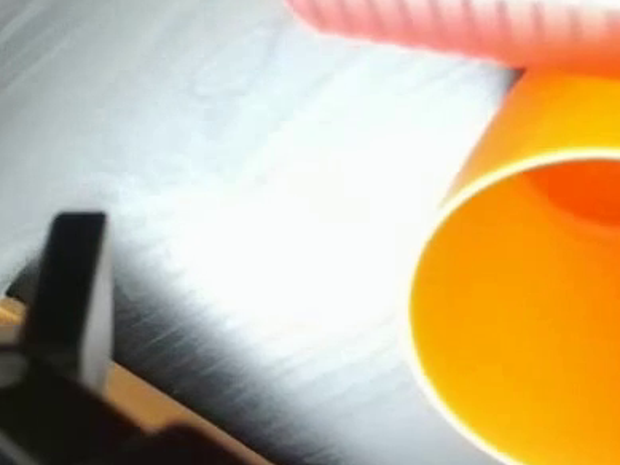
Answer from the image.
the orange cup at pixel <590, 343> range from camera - 27.2 centimetres.
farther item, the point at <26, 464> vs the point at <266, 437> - The point at <266, 437>.
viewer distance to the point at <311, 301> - 34.7 centimetres.
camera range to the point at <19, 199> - 35.4 centimetres.
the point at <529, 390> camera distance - 25.8 centimetres.
